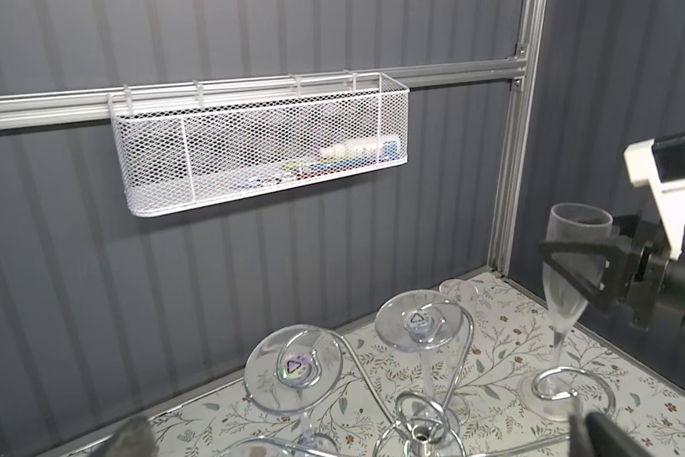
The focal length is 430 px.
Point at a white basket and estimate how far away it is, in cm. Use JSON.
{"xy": [217, 141], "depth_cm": 50.2}
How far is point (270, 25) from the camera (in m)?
0.617
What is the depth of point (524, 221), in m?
1.008
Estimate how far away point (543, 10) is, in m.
0.861
